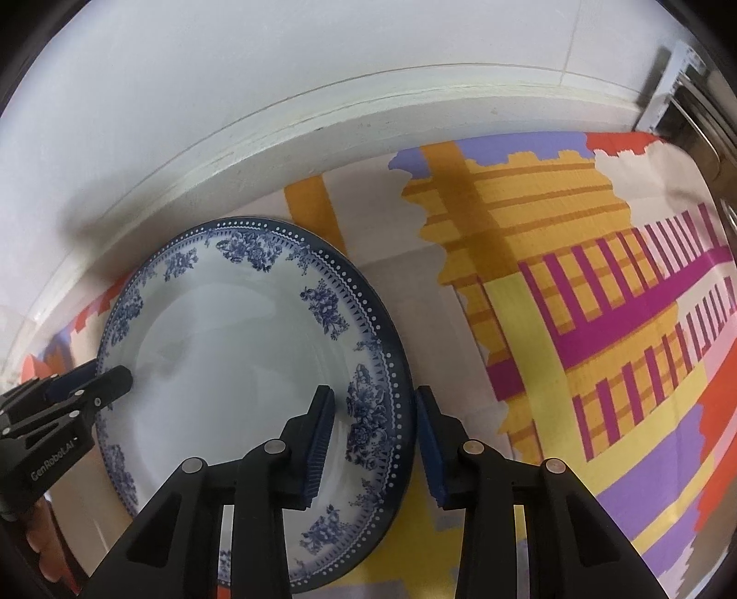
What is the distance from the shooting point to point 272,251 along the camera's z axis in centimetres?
13.9

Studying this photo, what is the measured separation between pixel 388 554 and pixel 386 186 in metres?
0.20

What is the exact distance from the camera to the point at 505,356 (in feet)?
0.41

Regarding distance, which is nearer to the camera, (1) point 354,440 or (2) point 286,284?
(1) point 354,440

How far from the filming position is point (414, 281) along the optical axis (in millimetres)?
141

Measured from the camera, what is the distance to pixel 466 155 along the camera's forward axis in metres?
0.15

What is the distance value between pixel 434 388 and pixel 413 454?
0.109 ft

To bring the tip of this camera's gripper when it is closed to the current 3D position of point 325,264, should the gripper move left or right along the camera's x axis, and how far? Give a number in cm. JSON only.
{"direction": "left", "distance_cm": 2.3}

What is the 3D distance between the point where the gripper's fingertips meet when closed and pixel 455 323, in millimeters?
51

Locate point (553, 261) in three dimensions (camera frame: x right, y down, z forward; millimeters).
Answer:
(102, -32, 136)

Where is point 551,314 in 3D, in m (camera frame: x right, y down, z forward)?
(0.094, -0.001, 0.129)

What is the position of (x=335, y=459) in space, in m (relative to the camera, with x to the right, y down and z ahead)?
(-0.017, 0.062, 0.114)

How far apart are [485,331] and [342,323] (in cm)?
6.9

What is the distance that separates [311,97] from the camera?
12.1cm

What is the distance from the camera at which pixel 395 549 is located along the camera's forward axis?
0.10 m

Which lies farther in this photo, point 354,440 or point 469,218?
point 469,218

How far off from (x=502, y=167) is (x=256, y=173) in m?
0.15

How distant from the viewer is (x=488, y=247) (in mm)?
142

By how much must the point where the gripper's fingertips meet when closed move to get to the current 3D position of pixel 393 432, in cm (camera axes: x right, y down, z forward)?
(0.7, 1.0, -2.1)

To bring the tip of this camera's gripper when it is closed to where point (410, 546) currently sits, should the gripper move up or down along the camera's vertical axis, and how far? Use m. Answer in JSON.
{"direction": "down", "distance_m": 0.075}

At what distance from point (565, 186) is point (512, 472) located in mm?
181

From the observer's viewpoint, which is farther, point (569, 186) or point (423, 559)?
point (569, 186)

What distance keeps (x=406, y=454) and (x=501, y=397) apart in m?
0.05

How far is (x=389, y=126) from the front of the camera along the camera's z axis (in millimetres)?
141

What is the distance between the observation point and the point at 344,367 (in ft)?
0.40
